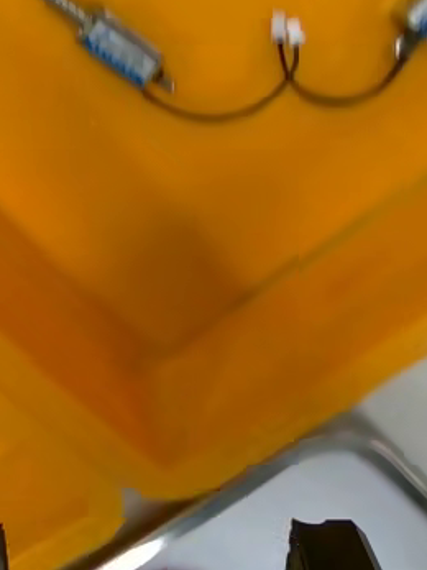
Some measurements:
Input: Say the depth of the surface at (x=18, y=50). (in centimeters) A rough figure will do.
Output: 22 centimeters from the camera.
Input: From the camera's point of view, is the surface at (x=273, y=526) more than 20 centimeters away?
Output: Yep.
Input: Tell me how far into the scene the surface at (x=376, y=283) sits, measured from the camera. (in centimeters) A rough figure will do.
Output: Roughly 25 centimeters from the viewpoint.
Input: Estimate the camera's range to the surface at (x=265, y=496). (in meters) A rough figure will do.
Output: I'd say 0.36 meters.
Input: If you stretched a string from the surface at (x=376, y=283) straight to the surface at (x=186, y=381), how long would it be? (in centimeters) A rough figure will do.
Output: Straight line: 9 centimeters.
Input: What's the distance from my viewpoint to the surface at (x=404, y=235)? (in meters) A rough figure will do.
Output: Around 0.26 meters.
